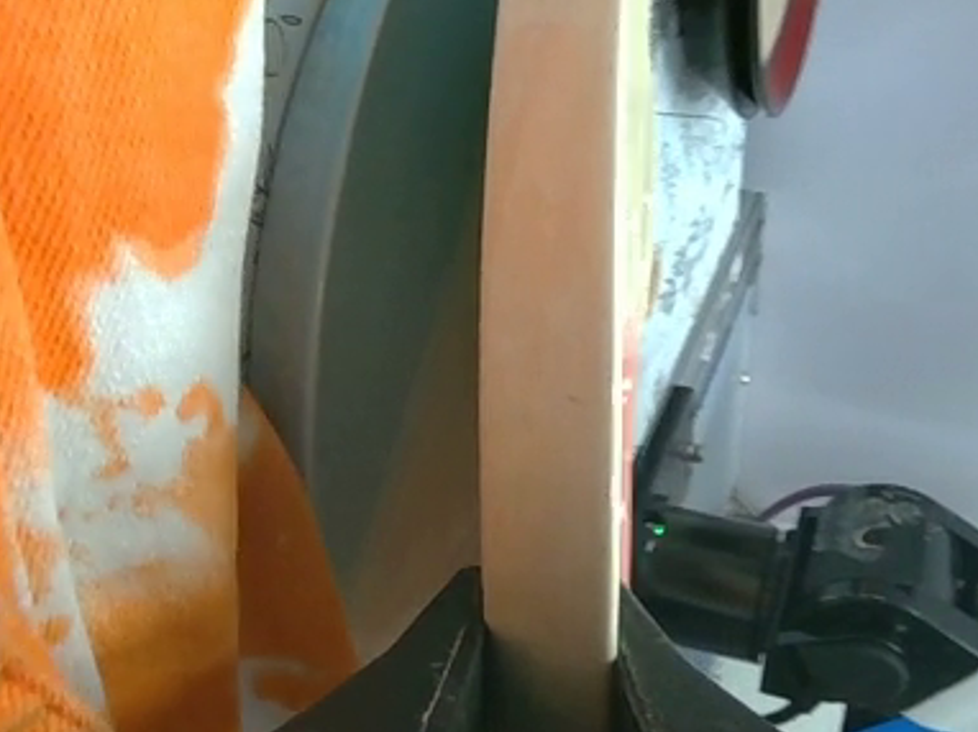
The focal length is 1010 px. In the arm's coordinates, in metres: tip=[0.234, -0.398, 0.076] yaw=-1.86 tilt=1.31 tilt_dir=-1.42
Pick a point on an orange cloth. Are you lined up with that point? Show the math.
Orange cloth: at (11, 44)
Where the gripper would land, going straight down: (342, 562)
Offset right in the picture ≈ -0.050 m
Offset up in the picture ≈ 0.077 m
Picture right, in the arm's axes = (cos(yaw), sin(yaw)) = (cos(-1.86), sin(-1.86)) = (-0.285, -0.958)
Picture up, in the arm's axes = (-sin(yaw), cos(yaw)) = (0.958, -0.285)
Move = offset right × picture right + offset up × picture up = -0.050 × (-0.285, -0.958) + 0.077 × (0.958, -0.285) = (0.088, 0.026) m
New position = tip + move = (0.234, -0.398) + (0.088, 0.026) = (0.322, -0.372) m
Length of the move = √(0.088² + 0.026²) = 0.092 m
Lined up (within 0.02 m)? 0.092 ≥ 0.02, so no
